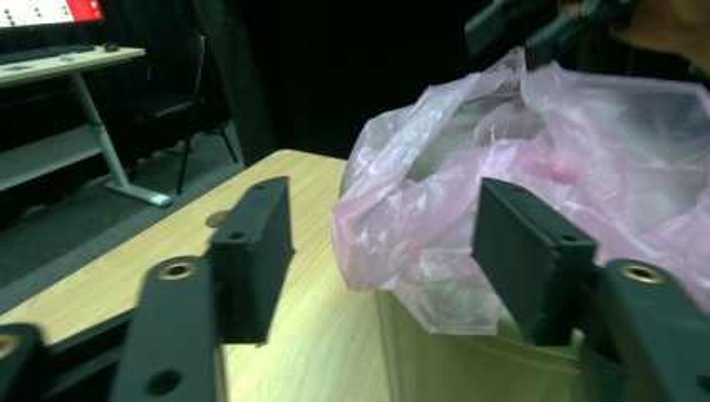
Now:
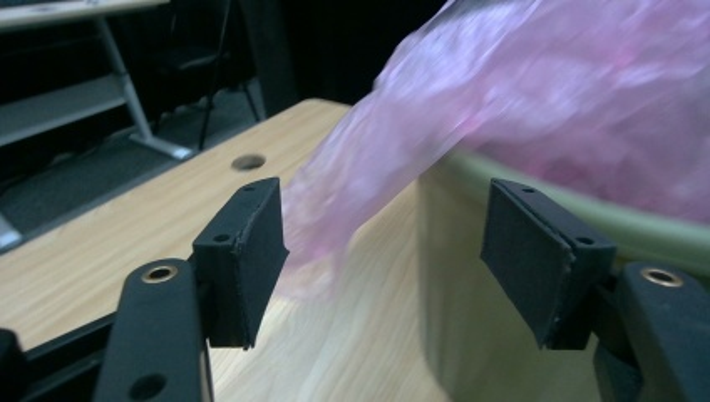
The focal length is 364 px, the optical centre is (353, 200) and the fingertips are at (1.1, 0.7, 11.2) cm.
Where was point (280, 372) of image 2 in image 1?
out of view
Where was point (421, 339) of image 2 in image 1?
[388, 394]
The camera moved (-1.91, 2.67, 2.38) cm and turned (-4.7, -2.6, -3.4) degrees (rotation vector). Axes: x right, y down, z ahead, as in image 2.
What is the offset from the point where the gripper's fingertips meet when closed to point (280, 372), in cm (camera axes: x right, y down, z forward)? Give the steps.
Same point in image 1: out of view, so can't triangulate
Depth ≈ 27.2 cm
Right of the camera ≈ -5.5 cm
Down from the camera ≈ 13.0 cm
Offset = (right, down, depth) - fingertips = (-5.5, 13.0, 27.2) - (1.1, 0.7, 11.2) = (-6.6, 12.3, 16.0) cm
Is that point where the fingertips would close? no
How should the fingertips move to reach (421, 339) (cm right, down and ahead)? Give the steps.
Same point in image 1: (388, 394)
Lens distortion: small
Corrected for the turn = (388, 394) rotated by (4.7, 2.6, 3.4) degrees = (393, 360)
Shift in x = 393 - 421 = -28 px
Pixels from centre = 393 - 353 = 40 px
Depth = (focal length · move right - pixels from centre · move ahead) / shift = (364 · (-1.91) - 40 · 2.38) / (-28) = (-695.24 - 95.2) / (-28) = -790.44 / (-28) = 28.2 cm
Right of the camera = (x - centre x) · depth / focal length = (421 - 353) · 28.2 / 364 = 5.3 cm
Down from the camera = (y - centre y) · depth / focal length = (339 - 200) · 28.2 / 364 = 10.8 cm
Offset = (right, down, depth) - fingertips = (5.3, 10.8, 28.2) - (1.1, 0.7, 11.2) = (4.2, 10.1, 17.0) cm
Is that point where the fingertips would close? no
